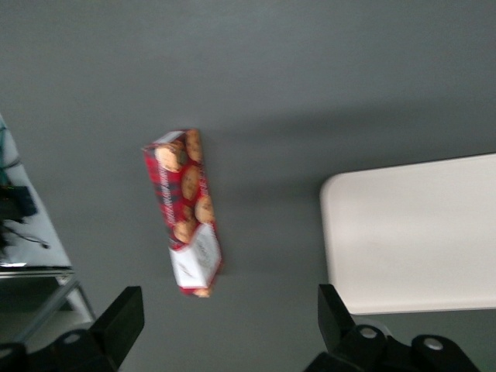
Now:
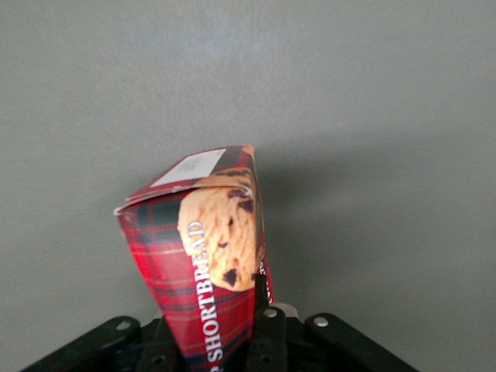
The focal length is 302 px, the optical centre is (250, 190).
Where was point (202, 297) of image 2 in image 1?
moved
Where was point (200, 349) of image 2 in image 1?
moved
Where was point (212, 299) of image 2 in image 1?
moved
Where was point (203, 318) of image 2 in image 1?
moved
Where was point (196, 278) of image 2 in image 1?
moved
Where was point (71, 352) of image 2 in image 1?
on the gripper
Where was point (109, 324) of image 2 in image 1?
on the gripper
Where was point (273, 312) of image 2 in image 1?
on the gripper
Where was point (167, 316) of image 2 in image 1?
on the gripper
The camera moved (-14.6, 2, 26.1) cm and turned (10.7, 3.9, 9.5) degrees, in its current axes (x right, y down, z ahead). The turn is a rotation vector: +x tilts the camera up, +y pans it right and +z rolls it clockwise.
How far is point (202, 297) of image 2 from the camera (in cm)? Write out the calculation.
Match in image 1: it moved, so can't triangulate
Depth ≈ 7.9 cm
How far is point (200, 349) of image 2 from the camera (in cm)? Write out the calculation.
Match in image 1: it moved, so can't triangulate
Depth ≈ 8.3 cm
